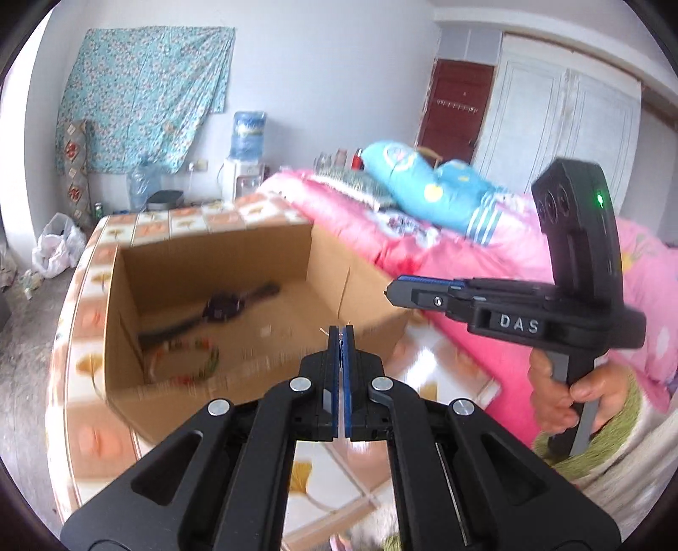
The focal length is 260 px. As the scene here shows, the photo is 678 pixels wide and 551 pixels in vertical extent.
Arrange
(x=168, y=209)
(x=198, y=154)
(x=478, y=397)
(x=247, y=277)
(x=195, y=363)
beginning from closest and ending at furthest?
(x=195, y=363) → (x=478, y=397) → (x=247, y=277) → (x=168, y=209) → (x=198, y=154)

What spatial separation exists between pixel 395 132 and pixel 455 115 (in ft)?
2.57

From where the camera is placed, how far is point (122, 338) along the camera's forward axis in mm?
185

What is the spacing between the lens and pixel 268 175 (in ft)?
6.82

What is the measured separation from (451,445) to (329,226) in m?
0.61

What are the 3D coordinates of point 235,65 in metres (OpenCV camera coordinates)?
(-0.800, -1.551, 1.397)

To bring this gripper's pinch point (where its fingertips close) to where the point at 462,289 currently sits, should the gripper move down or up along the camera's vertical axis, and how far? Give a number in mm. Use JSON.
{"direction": "up", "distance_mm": 23}

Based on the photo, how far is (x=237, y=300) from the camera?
359 millimetres

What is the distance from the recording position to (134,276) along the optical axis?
0.27 meters

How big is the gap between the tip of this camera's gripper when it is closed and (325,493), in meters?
0.18

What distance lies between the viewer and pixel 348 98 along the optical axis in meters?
2.13

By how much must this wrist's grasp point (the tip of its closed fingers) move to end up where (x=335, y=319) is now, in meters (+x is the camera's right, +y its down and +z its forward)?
(-0.008, 0.040, 0.259)

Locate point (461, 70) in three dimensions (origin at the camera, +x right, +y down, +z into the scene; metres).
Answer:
(1.442, -2.381, 2.181)

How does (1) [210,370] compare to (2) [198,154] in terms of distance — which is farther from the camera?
(2) [198,154]

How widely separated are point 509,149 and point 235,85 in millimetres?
2635

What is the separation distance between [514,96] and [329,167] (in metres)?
2.57

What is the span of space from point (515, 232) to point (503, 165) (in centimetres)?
226.9

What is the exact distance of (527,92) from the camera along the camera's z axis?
168.7 cm

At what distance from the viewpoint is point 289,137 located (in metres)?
2.04

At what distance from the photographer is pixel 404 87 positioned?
7.893 ft

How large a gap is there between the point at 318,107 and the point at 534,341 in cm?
246.4

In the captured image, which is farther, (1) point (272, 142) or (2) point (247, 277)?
(1) point (272, 142)

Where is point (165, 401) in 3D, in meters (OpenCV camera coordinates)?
(-0.120, 0.090, 0.131)

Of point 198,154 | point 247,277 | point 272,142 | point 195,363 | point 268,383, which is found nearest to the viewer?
point 268,383

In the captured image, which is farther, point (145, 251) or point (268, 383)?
point (145, 251)

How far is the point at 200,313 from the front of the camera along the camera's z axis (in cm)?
33.2

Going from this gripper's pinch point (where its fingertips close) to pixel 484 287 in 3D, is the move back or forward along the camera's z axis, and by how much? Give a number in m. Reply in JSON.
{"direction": "forward", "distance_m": 0.048}
